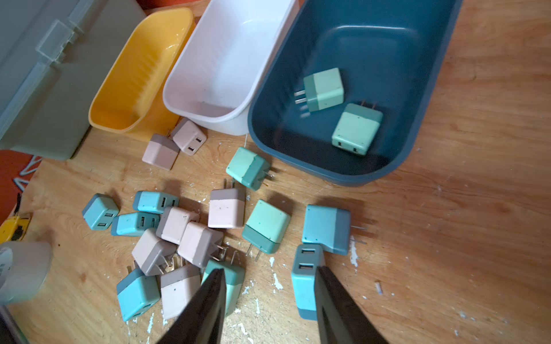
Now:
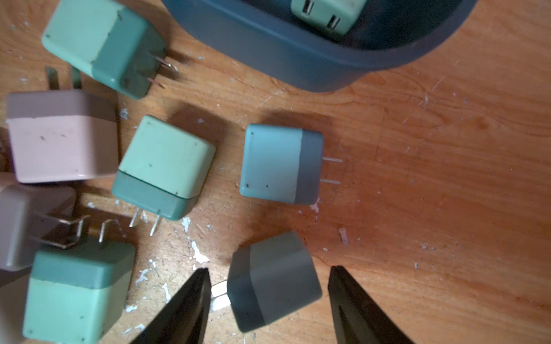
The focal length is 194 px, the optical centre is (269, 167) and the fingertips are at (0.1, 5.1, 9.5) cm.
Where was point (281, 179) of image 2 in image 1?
[324, 236]
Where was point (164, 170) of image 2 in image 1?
[265, 226]
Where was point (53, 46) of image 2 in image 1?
[229, 171]
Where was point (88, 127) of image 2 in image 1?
[236, 204]
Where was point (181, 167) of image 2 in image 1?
[273, 225]
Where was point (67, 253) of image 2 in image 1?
[219, 263]
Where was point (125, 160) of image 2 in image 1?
[249, 220]
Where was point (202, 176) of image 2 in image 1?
[282, 232]
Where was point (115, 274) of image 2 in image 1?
[237, 280]
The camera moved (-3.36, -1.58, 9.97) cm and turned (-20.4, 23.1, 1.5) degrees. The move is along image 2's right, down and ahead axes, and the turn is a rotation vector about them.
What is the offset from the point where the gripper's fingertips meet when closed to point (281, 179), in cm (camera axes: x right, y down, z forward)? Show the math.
Same point in image 1: (324, 236)
Lens distortion: small
Corrected for the turn = (324, 236) rotated by (20.4, -23.1, -1.5) degrees = (243, 162)
Parallax in x = 243 − 281 = -38 px
Pixels from centre = 243 − 269 = -26 px
Depth = (focal length × move right − pixels from centre × move ahead) ÷ parallax = (194 × (-3.36) − (-26) × 9.97) ÷ (-38) = (-651.84 − (-259.22)) ÷ (-38) = -392.62 ÷ (-38) = 10.3 cm
Right of the camera = (x − centre x) × depth ÷ focal length = (281 − 269) × 10.3 ÷ 194 = 0.6 cm
Down from the camera = (y − centre y) × depth ÷ focal length = (179 − 167) × 10.3 ÷ 194 = 0.6 cm
Offset = (right, down, depth) − fingertips = (0.6, 0.6, 10.3) − (0.1, 5.1, 9.5) = (0.5, -4.5, 0.8) cm
Between the fingers? no
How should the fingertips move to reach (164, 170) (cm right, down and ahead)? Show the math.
Same point in image 1: (265, 226)
Lens distortion: small
Corrected for the turn = (265, 226) rotated by (20.4, -23.1, -1.5) degrees = (183, 158)
Parallax in x = 183 − 164 = 19 px
Pixels from centre = 183 − 269 = -86 px
Depth = (focal length × move right − pixels from centre × move ahead) ÷ parallax = (194 × (-3.36) − (-86) × 9.97) ÷ 19 = (-651.84 − (-857.42)) ÷ 19 = 205.58 ÷ 19 = 10.8 cm
Right of the camera = (x − centre x) × depth ÷ focal length = (164 − 269) × 10.8 ÷ 194 = -5.8 cm
Down from the camera = (y − centre y) × depth ÷ focal length = (170 − 167) × 10.8 ÷ 194 = 0.2 cm
Offset = (right, down, depth) − fingertips = (-5.8, 0.2, 10.8) − (0.1, 5.1, 9.5) = (-5.9, -4.9, 1.3) cm
Between the fingers? no
